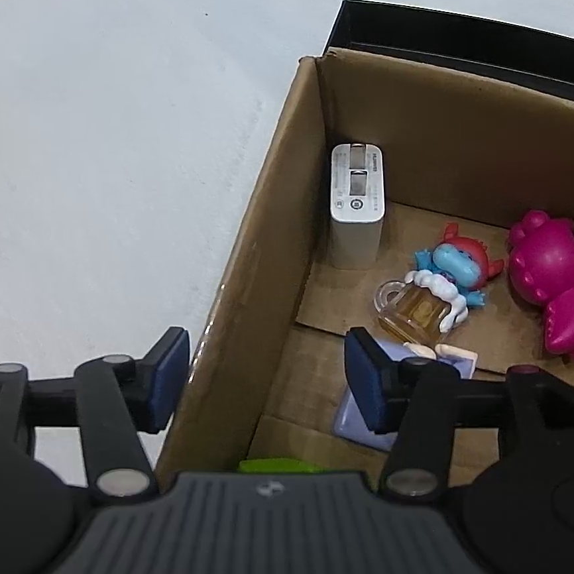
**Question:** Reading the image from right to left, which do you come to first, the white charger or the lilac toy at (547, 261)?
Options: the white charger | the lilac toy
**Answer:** the lilac toy

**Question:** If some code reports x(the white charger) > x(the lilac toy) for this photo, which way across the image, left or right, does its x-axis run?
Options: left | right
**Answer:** left

